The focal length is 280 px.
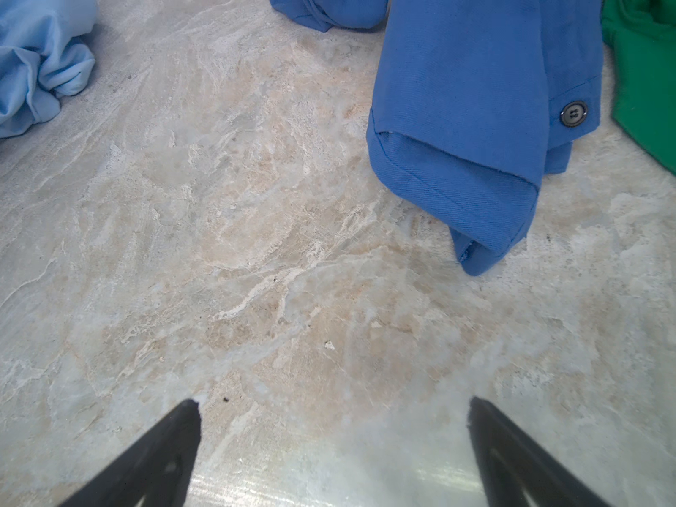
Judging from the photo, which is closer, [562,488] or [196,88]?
[562,488]

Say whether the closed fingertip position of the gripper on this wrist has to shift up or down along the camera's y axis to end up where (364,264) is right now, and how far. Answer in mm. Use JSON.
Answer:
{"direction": "up", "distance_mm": 40}

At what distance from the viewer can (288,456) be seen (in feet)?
0.721

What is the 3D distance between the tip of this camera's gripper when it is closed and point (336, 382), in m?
0.145

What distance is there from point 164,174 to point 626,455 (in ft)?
1.525

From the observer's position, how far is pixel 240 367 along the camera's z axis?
0.806ft

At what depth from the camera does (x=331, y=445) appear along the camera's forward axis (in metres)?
0.218

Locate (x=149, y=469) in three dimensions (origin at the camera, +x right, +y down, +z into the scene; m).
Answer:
(-0.045, 0.049, 0.070)

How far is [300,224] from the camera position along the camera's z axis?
0.281 metres

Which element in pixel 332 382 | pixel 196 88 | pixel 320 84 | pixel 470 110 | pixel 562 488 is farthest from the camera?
pixel 196 88

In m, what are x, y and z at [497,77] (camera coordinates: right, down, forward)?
(0.115, -0.119, 0.203)

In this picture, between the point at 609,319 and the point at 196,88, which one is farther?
the point at 196,88

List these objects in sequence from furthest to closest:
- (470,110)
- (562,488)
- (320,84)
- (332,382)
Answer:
1. (320,84)
2. (332,382)
3. (470,110)
4. (562,488)

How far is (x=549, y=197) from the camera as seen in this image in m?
0.253

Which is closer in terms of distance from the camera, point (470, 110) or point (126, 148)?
point (470, 110)

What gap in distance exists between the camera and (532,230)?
0.246 meters

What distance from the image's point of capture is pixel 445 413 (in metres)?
0.214

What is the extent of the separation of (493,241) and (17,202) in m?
0.517

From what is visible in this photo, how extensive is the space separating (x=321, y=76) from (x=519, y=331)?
324 mm

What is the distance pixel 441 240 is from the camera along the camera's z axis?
0.256 m

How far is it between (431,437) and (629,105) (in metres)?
0.323

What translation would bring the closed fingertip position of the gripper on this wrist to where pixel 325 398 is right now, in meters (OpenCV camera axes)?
(-0.010, 0.059, 0.134)

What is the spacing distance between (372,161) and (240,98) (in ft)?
0.717

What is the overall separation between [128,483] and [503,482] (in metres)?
0.095

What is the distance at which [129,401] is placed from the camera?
0.821 ft

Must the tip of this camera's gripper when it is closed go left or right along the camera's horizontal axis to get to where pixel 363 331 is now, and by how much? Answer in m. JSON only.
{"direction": "right", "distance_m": 0.021}

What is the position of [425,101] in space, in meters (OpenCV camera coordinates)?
(0.061, -0.100, 0.198)
